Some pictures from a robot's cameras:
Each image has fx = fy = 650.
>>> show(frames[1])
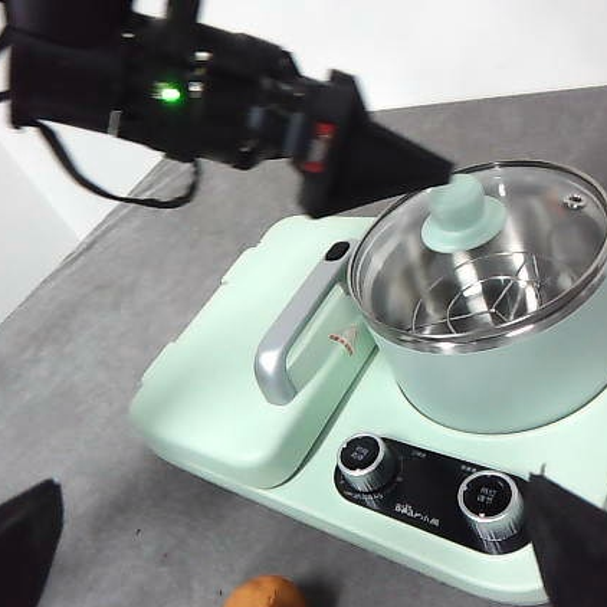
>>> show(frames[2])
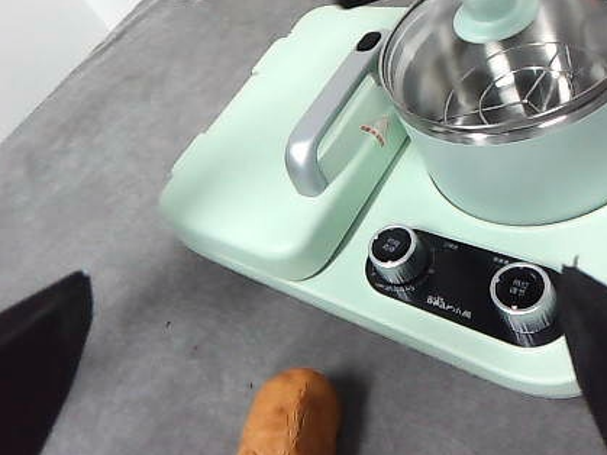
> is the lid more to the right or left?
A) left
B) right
B
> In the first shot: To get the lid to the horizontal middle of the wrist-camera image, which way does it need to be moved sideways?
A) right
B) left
B
